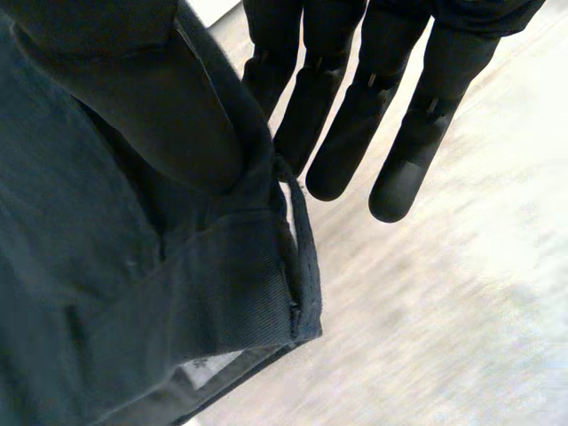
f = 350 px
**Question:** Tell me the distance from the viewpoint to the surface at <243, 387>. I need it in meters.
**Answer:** Around 0.611 m

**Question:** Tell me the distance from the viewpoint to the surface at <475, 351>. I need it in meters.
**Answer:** Around 0.542 m

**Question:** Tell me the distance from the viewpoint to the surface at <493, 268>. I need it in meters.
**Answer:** Around 0.565 m

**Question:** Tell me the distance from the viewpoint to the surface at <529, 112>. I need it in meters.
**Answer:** Around 0.608 m

